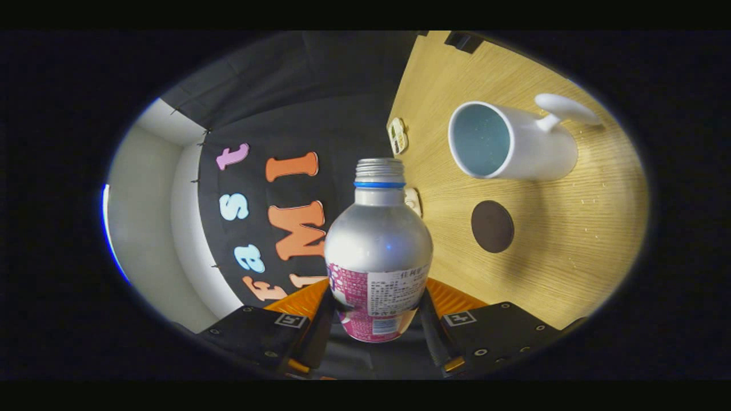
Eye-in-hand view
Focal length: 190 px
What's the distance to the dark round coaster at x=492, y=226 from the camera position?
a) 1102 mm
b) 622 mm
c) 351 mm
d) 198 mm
d
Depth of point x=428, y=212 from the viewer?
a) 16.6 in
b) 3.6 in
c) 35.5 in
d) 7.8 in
a
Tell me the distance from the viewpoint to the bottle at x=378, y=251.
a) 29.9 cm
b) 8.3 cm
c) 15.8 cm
b
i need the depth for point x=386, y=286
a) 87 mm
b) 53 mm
a
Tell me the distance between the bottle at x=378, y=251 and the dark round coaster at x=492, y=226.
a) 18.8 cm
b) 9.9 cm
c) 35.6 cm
a
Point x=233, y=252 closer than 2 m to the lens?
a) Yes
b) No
a
